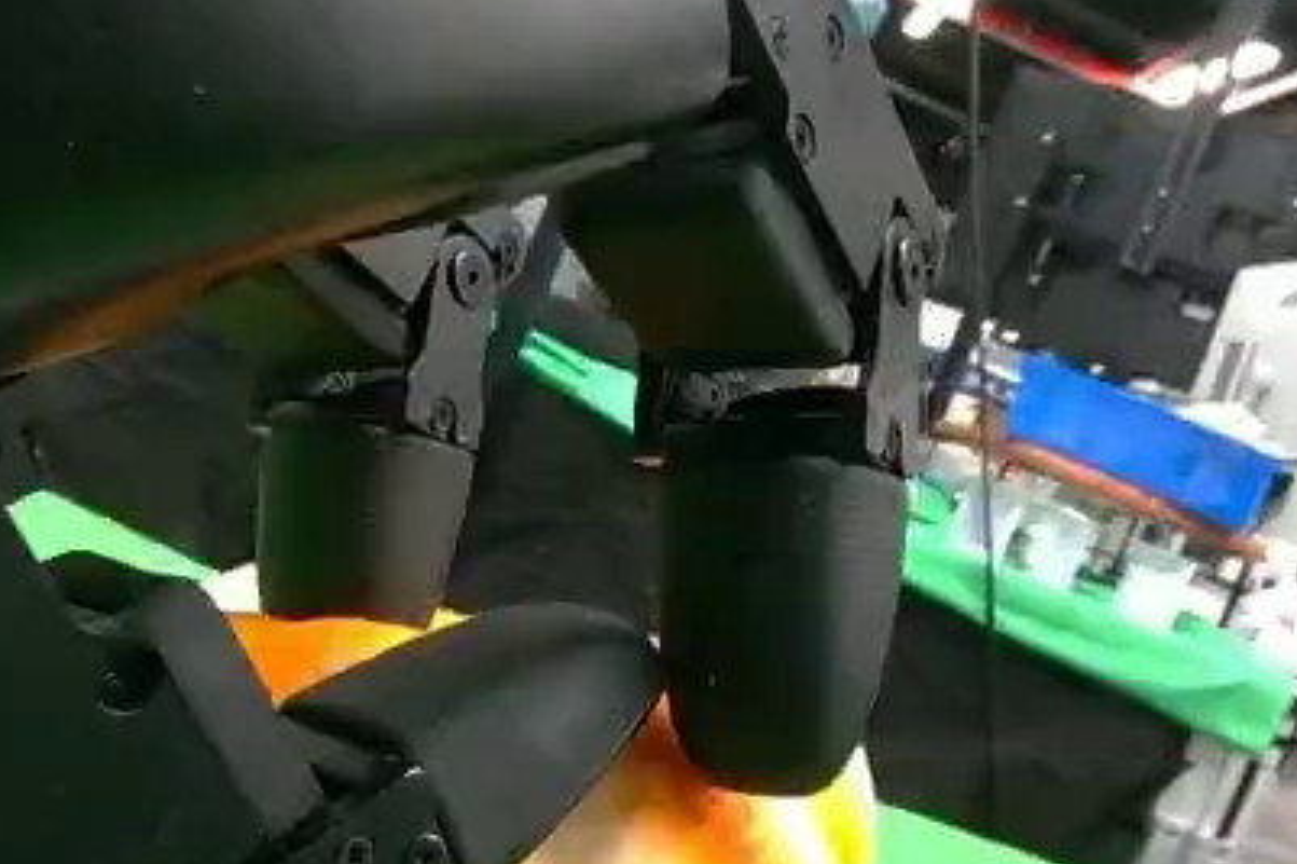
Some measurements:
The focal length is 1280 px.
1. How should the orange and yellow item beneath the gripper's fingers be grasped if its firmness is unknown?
Gently, increasing the grip force gradually
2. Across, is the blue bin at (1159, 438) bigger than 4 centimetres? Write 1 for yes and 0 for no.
1
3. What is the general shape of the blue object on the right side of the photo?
Roughly rectangular and elongated
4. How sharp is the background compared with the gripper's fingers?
The background is blurrier
